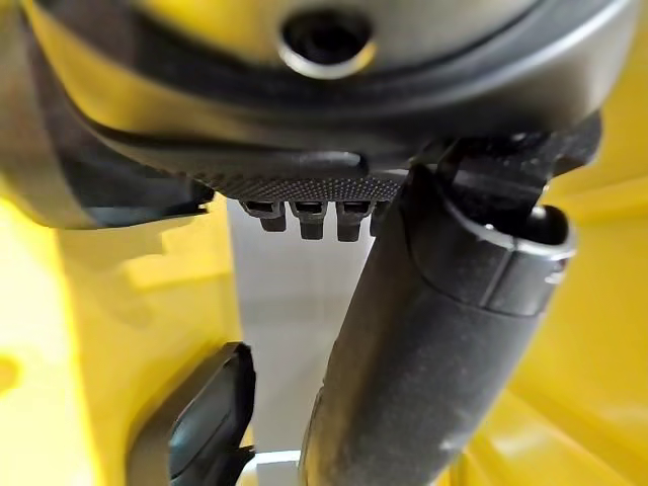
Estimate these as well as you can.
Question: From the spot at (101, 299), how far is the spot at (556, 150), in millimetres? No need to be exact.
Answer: Approx. 275 millimeters.

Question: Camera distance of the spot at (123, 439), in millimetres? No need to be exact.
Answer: Approx. 226 millimeters.

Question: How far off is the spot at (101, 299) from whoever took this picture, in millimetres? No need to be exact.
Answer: Approx. 222 millimeters.

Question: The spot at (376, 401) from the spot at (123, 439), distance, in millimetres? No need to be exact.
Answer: Approx. 255 millimeters.

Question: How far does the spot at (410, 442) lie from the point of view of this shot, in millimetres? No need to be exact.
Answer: Approx. 68 millimeters.

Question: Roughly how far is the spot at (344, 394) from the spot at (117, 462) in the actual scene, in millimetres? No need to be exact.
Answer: Approx. 247 millimeters.

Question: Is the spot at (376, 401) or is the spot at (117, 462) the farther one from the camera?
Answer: The spot at (117, 462).

